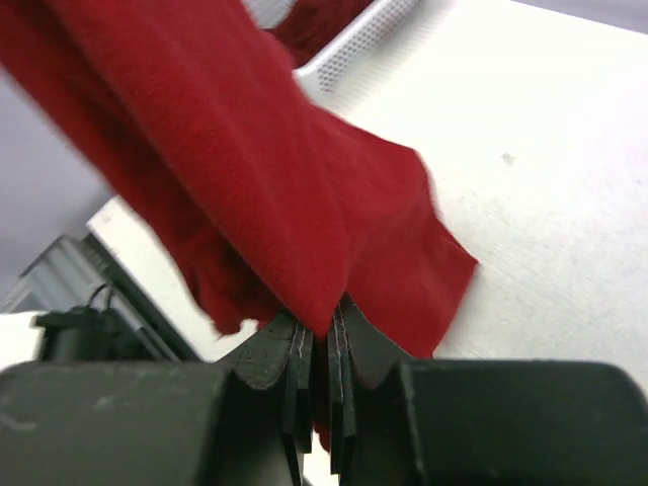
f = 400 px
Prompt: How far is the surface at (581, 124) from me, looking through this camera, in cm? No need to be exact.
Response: 49 cm

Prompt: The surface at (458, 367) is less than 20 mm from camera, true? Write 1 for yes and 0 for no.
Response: 0

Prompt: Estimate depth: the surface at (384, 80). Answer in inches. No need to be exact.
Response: 23 in

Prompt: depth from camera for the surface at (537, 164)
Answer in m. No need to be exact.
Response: 0.48 m

